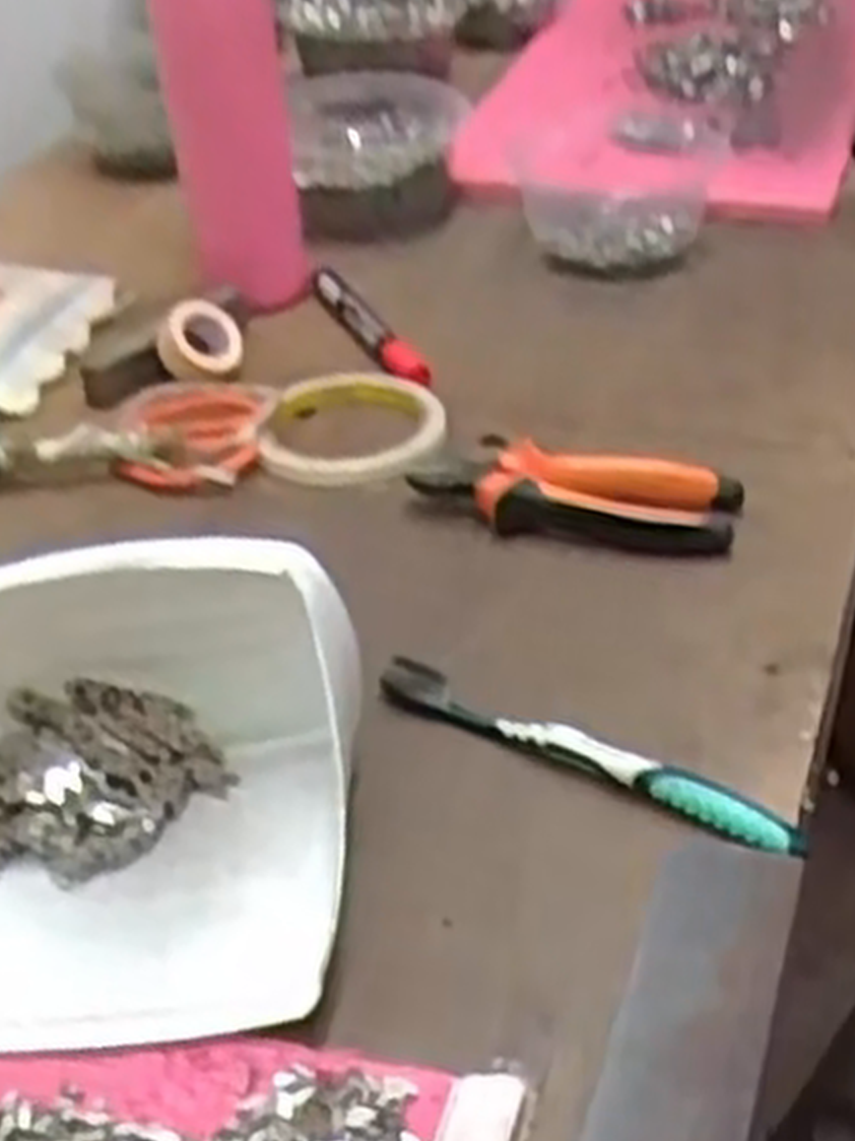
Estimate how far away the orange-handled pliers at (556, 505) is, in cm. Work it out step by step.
Edges: (408, 476), (737, 519)
True size across the line of sight ≈ 15.5 cm
Size in the image = √((737 − 408)² + (519 − 476)²) = 332 px
Focal length ≈ 1590 px
Depth = focal length × true size / size in the image = 1590 × 15.5 / 332 = 74.2 cm
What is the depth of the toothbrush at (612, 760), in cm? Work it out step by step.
Edges: (383, 674), (805, 846)
True size across the line of sight ≈ 17.2 cm
Size in the image = √((805 − 383)² + (846 − 674)²) = 456 px
Depth = focal length × true size / size in the image = 1590 × 17.2 / 456 = 60.0 cm
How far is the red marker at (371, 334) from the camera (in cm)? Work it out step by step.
Edges: (312, 275), (428, 386)
True size across the line of sight ≈ 8.9 cm
Size in the image = √((428 − 312)² + (386 − 275)²) = 161 px
Depth = focal length × true size / size in the image = 1590 × 8.9 / 161 = 87.9 cm
